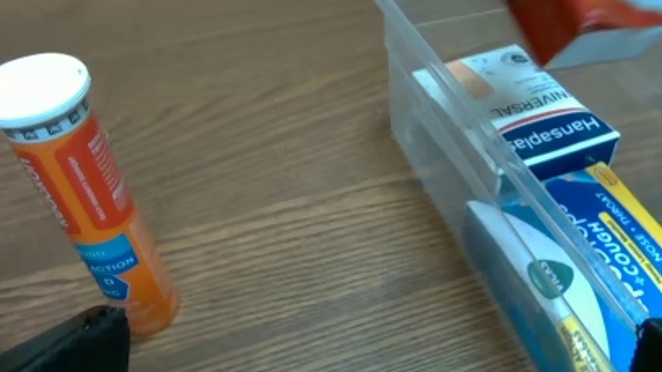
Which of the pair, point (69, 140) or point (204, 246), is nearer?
point (69, 140)

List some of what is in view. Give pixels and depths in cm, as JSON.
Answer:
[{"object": "orange tube", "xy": [77, 189], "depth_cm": 18.9}, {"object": "white box", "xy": [527, 114], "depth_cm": 28.3}, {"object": "red box", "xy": [563, 2], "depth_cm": 17.4}]

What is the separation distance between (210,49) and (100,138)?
0.268 m

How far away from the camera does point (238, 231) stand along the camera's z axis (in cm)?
30.3

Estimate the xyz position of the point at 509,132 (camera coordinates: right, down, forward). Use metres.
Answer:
(0.096, -0.029, 0.275)

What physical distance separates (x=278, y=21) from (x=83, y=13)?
7.10 inches

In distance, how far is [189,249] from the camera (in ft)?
0.973

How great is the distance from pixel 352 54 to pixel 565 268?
26.0 cm

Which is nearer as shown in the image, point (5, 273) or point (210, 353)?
point (210, 353)

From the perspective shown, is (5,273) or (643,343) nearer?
(643,343)

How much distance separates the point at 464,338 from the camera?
249 millimetres

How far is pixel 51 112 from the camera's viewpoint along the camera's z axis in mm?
167

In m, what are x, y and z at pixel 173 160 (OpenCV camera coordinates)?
(-0.100, -0.017, 0.348)

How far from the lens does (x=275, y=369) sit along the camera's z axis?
0.246 m

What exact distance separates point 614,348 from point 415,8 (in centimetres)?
20.7

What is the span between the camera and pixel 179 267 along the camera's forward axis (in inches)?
11.40

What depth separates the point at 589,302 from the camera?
0.210 meters

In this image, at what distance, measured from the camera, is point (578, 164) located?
0.900 ft
